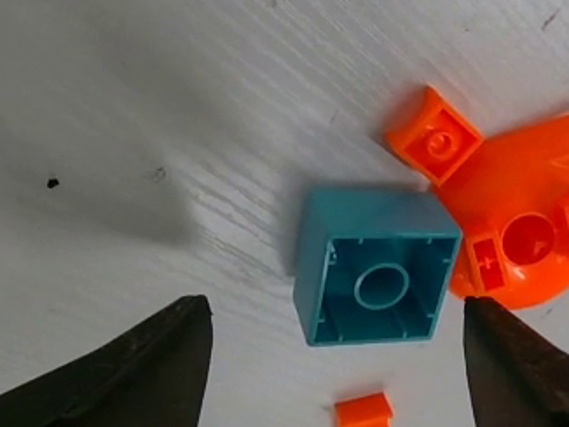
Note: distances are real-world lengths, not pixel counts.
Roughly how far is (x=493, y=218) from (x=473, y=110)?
2.6 centimetres

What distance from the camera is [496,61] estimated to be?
6.02 inches

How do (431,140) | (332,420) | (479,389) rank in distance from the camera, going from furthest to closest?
(332,420) > (431,140) > (479,389)

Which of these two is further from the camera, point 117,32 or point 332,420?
point 332,420

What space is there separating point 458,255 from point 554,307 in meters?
0.059

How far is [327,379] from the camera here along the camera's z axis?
0.642 ft

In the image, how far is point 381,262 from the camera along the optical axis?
0.488ft

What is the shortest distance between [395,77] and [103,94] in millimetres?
61

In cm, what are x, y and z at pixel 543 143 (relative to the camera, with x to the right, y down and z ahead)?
(6.2, -1.7, 15.9)

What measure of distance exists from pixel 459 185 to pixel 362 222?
0.030 meters

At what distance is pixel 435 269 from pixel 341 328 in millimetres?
26

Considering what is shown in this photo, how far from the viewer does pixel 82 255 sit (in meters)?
0.160

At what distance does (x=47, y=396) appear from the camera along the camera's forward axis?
0.305 ft

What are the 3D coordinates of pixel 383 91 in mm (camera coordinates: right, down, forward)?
(22, -27, 152)

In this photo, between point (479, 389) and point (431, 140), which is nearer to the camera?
point (479, 389)

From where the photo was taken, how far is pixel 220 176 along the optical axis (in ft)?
0.511

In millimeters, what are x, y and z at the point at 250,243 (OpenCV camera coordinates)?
(-8, 7, 166)

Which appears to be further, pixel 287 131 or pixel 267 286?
pixel 267 286

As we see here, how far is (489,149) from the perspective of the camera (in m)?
0.162

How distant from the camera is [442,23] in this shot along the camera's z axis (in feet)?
0.479

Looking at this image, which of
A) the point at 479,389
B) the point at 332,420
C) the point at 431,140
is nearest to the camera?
the point at 479,389

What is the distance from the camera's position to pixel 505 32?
150mm

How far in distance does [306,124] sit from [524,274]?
0.065m
